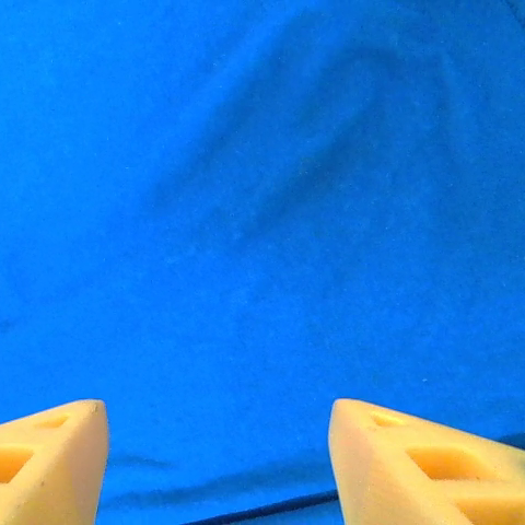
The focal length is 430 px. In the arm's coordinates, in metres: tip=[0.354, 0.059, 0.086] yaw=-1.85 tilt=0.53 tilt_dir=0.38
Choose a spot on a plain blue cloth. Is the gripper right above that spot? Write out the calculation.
Plain blue cloth: pixel (220, 218)
Where the gripper would land: (281, 345)
Offset right in the picture ≈ -0.023 m
Offset up in the picture ≈ 0.048 m
Picture right, in the arm's axes = (cos(yaw), sin(yaw)) = (cos(-1.85), sin(-1.85)) = (-0.276, -0.961)
Picture up, in the arm's axes = (-sin(yaw), cos(yaw)) = (0.961, -0.276)
Move = offset right × picture right + offset up × picture up = -0.023 × (-0.276, -0.961) + 0.048 × (0.961, -0.276) = (0.052, 0.009) m
Goal = tip + move = (0.354, 0.059) + (0.052, 0.009) = (0.406, 0.068) m
Length of the move = √(0.052² + 0.009²) = 0.053 m
Lined up (within 0.02 m)? 0.053 ≥ 0.02, so no
